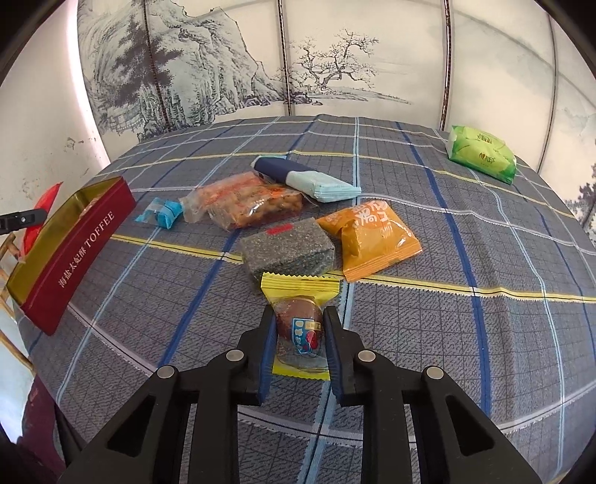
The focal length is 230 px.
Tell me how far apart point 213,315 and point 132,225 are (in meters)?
0.198

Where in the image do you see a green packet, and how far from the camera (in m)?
(481,153), 0.269 m

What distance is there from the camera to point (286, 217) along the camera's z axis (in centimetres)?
21.6

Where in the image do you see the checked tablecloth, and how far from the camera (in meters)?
(484,335), 0.116 meters

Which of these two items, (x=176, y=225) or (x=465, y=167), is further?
(x=465, y=167)

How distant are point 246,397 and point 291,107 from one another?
0.778 metres

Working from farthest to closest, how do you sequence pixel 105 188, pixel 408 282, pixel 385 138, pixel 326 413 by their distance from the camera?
pixel 385 138 > pixel 105 188 > pixel 408 282 > pixel 326 413

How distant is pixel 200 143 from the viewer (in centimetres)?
44.7

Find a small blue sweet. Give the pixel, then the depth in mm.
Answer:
(164, 212), 214 mm

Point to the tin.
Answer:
[71, 257]

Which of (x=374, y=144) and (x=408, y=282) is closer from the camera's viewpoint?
(x=408, y=282)

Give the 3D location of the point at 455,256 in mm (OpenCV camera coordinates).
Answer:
(140, 4, 170)

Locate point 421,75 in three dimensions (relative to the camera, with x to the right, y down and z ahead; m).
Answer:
(0.360, -0.521, 0.449)

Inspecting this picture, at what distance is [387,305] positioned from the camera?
0.146 m

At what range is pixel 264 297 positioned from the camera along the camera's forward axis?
0.520ft

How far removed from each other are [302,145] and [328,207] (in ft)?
0.616

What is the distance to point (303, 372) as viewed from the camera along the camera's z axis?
0.362 ft

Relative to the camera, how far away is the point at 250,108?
65.8 centimetres

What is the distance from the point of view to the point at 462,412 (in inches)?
1.69

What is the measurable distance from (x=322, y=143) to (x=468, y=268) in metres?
0.303

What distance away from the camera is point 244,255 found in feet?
0.506

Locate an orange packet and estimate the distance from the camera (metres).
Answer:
[373, 238], 0.159 metres

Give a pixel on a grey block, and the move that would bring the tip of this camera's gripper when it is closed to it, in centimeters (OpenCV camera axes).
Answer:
(287, 251), offset (-0.8, -3.7, 2.2)
